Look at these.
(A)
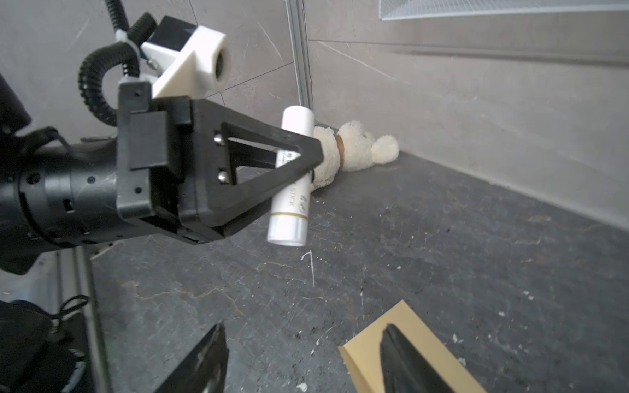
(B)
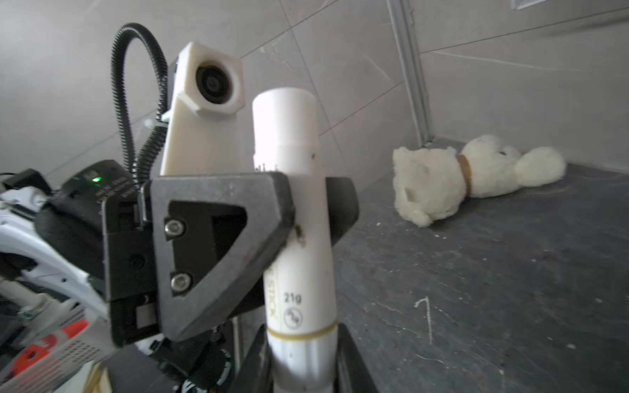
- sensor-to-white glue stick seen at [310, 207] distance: 74 mm.
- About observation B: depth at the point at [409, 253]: 464 mm.
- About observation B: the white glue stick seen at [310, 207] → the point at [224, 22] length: 627 mm.
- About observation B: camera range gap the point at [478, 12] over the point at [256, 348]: 427 mm.
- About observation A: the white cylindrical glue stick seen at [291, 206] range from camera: 146 mm.
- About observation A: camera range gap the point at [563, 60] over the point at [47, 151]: 264 mm.
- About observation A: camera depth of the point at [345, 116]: 760 mm.
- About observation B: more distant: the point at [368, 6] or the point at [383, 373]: The point at [368, 6].
